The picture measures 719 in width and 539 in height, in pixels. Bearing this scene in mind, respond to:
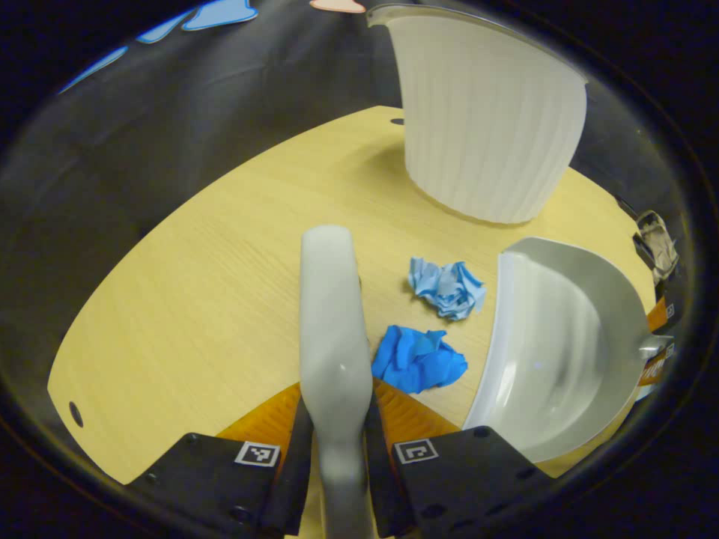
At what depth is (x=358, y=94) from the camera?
499 mm

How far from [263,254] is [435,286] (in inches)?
6.39

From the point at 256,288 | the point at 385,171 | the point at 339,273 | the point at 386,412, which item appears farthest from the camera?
the point at 385,171

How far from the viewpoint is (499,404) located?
0.439 feet

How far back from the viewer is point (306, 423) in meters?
0.09

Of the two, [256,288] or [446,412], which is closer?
[446,412]

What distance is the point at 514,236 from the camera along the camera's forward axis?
23.4 cm

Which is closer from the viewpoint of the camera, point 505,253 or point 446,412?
point 446,412

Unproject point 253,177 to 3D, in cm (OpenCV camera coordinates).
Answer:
(-15.9, -16.4, 31.7)

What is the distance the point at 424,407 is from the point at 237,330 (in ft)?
0.51

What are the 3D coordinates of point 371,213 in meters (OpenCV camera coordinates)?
(0.014, -0.069, 0.253)

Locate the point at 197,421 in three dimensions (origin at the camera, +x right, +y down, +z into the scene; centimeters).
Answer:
(-12.5, 13.9, 12.0)

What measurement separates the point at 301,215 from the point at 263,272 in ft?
0.29

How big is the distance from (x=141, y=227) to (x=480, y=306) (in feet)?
1.63

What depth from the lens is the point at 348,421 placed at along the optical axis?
9.7 centimetres

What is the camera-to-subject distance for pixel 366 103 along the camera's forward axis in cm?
54.1

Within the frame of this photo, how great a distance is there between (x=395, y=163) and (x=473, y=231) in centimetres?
17.0

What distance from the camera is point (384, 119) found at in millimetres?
461

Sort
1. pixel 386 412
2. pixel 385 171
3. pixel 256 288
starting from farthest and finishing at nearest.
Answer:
pixel 385 171 > pixel 256 288 > pixel 386 412

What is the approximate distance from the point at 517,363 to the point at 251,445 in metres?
0.20

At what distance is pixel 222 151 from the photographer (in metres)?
0.34

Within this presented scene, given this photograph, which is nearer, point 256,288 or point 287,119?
point 256,288

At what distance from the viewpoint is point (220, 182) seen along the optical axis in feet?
1.05
